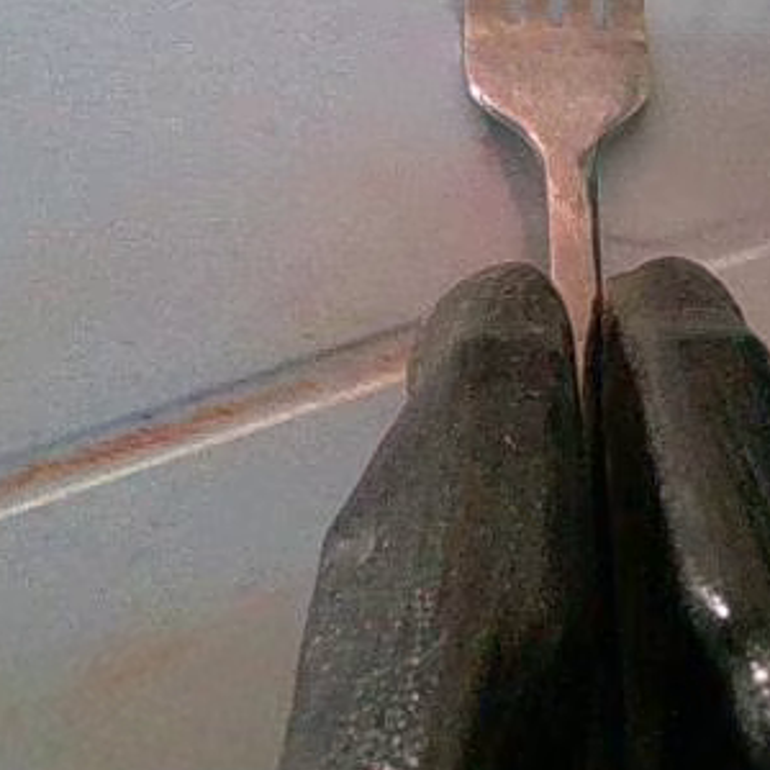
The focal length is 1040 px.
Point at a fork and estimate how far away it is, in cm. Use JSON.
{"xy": [563, 78], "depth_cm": 12.7}
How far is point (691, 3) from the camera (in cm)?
14.2
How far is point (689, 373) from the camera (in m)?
0.072
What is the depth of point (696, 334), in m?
0.076
